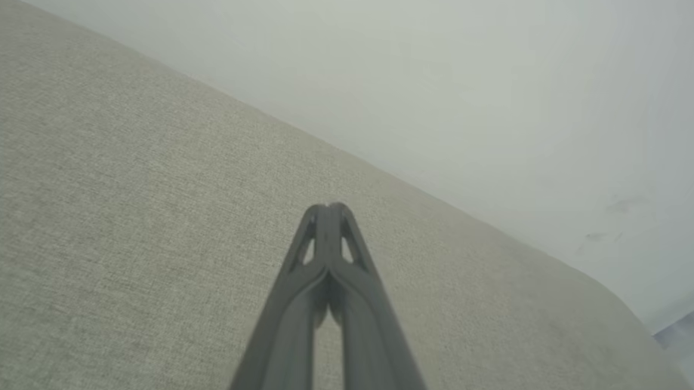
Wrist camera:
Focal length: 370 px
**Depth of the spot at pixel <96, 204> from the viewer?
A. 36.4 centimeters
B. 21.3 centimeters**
B. 21.3 centimeters

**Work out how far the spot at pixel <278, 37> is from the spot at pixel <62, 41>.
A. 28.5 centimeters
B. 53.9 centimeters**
A. 28.5 centimeters

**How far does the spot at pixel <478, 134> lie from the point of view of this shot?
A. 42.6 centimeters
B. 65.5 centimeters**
B. 65.5 centimeters

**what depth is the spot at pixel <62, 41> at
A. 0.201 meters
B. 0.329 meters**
B. 0.329 meters

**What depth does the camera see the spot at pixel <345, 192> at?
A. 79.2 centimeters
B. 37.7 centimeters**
B. 37.7 centimeters

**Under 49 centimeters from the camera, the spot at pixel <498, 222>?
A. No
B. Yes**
A. No

